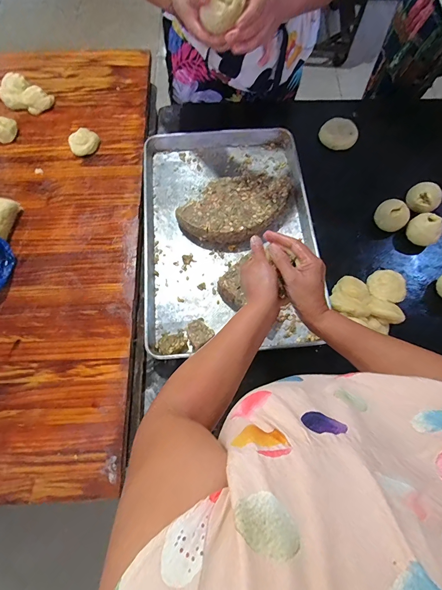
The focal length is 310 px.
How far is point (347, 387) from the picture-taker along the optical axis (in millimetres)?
326

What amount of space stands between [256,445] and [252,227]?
59.7 centimetres

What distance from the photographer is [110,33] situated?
6.142ft

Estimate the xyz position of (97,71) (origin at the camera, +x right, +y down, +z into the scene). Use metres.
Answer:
(-0.373, -0.676, 0.933)

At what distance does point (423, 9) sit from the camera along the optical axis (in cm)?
83.3

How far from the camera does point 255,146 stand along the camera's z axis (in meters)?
0.87

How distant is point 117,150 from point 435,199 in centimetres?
83.2

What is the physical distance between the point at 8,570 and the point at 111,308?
1143 mm

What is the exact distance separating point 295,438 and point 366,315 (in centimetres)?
53.6

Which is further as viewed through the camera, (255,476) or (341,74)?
(341,74)

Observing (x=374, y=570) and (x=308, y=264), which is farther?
(x=308, y=264)

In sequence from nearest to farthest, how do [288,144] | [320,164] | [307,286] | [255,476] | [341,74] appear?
[255,476]
[307,286]
[288,144]
[320,164]
[341,74]

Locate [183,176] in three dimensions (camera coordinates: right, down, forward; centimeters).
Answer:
(-10.3, -32.3, 84.5)

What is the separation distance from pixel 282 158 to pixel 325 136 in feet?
0.47

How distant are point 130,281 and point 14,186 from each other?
0.42 metres

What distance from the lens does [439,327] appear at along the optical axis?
28.22 inches

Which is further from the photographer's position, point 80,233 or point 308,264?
point 80,233

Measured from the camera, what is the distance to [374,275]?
2.458 ft

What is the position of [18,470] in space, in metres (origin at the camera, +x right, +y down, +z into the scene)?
(-0.377, 0.326, 0.575)

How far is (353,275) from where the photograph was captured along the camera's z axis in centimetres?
74.4

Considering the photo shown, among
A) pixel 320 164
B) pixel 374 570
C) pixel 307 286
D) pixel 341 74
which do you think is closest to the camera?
pixel 374 570

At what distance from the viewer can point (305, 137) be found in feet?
3.24

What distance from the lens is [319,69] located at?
2.03 m
